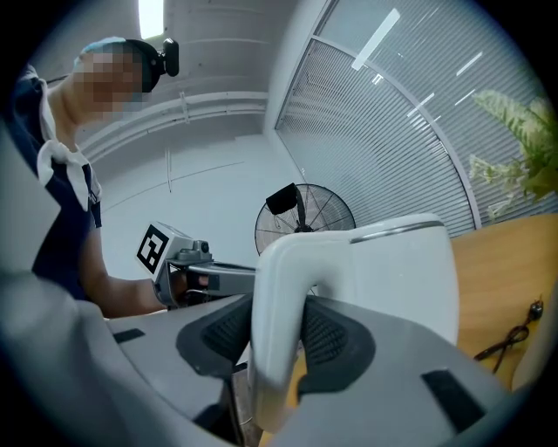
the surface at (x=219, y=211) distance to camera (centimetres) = 118.4
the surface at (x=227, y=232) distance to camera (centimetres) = 115.1
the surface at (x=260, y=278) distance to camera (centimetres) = 8.6
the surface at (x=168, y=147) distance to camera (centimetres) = 120.8
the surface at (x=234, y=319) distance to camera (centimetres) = 7.6
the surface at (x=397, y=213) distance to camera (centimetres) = 61.6
